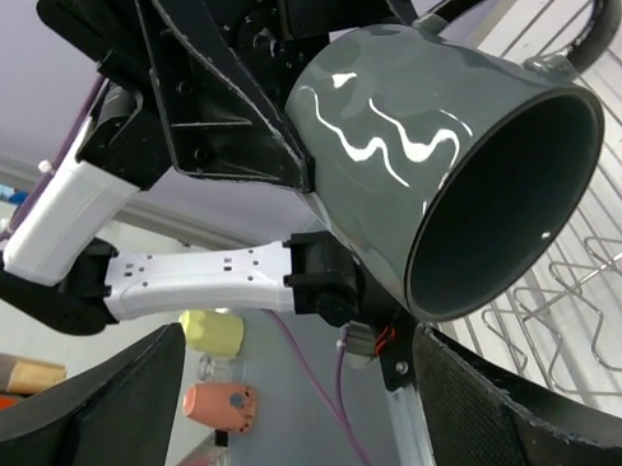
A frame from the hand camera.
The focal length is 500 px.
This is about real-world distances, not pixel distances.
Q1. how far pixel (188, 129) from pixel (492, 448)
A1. 0.180 meters

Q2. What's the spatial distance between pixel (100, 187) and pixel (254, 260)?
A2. 0.176 meters

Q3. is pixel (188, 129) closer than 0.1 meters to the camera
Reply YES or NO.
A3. NO

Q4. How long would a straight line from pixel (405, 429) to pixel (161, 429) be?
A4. 0.463 meters

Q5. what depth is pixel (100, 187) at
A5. 0.397 meters

